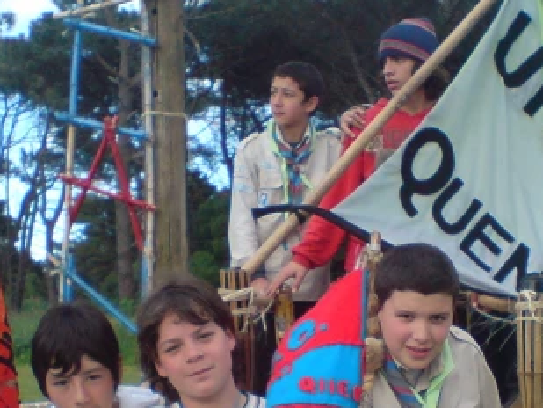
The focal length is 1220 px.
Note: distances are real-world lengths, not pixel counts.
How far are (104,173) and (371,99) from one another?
11.9m

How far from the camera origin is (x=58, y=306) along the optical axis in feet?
11.8

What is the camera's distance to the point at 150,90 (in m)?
8.57

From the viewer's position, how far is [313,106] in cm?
510

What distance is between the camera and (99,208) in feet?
93.8

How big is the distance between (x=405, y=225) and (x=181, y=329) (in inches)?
50.5

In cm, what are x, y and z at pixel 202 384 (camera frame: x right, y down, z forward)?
(-18, 47, 319)

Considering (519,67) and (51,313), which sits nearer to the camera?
(51,313)

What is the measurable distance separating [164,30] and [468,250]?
4278 millimetres

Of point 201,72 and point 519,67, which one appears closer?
point 519,67

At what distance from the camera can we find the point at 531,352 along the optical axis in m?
3.62

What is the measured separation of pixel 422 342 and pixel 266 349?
1.18m

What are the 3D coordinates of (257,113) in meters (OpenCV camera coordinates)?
(-0.28, -1.83, 25.19)

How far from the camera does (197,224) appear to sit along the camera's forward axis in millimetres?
23021

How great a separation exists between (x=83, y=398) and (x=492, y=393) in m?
1.18

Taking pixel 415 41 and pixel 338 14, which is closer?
pixel 415 41

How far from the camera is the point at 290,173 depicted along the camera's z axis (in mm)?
5017

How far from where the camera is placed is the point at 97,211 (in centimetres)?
2856

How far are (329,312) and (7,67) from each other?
25.0 metres

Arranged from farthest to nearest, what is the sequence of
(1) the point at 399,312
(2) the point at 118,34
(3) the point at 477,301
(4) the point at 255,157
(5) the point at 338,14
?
(5) the point at 338,14, (2) the point at 118,34, (4) the point at 255,157, (3) the point at 477,301, (1) the point at 399,312

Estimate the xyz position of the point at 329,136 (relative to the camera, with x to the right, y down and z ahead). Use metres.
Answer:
(0.24, -0.28, 5.15)

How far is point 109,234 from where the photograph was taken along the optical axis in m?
29.0

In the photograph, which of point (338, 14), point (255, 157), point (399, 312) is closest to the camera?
point (399, 312)
